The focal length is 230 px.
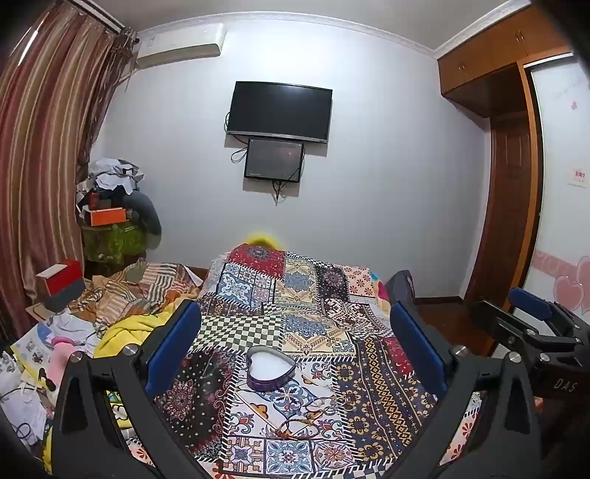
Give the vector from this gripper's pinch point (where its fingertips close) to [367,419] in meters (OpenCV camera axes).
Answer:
(0.129, 0.293, 0.163)

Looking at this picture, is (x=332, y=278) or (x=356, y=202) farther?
(x=356, y=202)

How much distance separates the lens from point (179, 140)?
1505 mm

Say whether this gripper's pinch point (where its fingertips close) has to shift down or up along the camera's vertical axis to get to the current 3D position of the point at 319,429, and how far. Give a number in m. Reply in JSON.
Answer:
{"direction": "down", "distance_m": 0.280}

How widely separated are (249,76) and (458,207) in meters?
2.15

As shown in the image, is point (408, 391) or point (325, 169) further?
point (325, 169)

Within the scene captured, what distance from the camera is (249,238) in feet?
5.64

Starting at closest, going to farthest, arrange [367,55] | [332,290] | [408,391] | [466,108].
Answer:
1. [408,391]
2. [332,290]
3. [367,55]
4. [466,108]

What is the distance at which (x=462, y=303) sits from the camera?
1.87 meters

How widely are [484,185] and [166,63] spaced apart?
10.816ft

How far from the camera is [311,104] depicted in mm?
1434

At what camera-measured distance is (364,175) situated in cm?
163.8

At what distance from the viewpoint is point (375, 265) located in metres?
1.82

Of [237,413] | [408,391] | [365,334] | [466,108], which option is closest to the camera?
[237,413]

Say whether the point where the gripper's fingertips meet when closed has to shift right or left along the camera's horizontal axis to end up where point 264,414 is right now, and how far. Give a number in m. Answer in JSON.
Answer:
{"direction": "left", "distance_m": 0.051}

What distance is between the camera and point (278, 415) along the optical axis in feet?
0.94

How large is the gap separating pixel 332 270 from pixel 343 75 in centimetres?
151.7

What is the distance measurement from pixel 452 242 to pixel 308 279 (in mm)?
1684

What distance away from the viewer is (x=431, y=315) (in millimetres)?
1755

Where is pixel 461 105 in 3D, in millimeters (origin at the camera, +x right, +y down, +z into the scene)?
(1643, -1308, 1508)

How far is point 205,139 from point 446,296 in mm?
2698

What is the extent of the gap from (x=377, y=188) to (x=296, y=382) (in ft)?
5.20

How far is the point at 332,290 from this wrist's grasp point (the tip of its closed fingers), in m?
0.82

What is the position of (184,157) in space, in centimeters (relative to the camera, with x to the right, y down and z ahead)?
(-87.3, -62.6, 153.9)

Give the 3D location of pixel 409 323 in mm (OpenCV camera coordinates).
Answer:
(51, 39, 88)

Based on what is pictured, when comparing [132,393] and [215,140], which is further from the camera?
[215,140]

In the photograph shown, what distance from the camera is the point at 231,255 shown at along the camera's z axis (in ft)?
3.04
